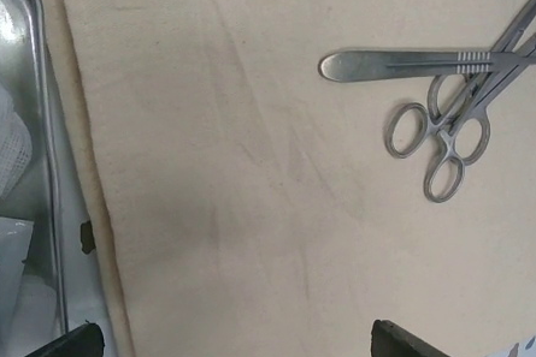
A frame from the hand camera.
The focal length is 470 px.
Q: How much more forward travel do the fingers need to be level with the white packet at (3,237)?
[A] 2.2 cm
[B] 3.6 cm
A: [A]
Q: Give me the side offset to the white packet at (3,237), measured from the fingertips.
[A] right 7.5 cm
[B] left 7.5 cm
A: [B]
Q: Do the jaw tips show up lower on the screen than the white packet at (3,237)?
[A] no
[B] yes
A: [B]
